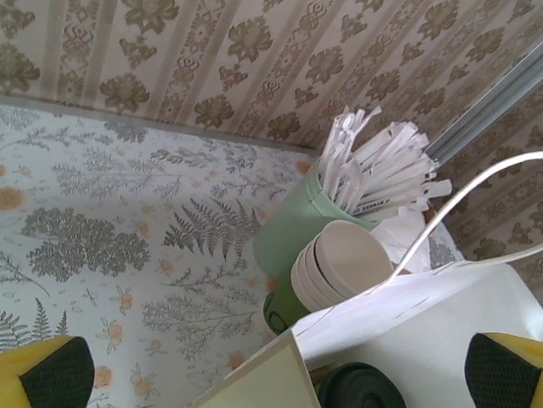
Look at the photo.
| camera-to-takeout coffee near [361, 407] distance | 31.1 centimetres |
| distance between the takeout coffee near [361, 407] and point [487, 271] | 14.9 centimetres |
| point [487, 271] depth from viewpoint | 27.6 centimetres |
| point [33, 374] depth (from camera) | 7.3 centimetres |
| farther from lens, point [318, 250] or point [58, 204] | Point [58, 204] |
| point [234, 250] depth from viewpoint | 51.2 centimetres |
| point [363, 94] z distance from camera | 70.9 centimetres |
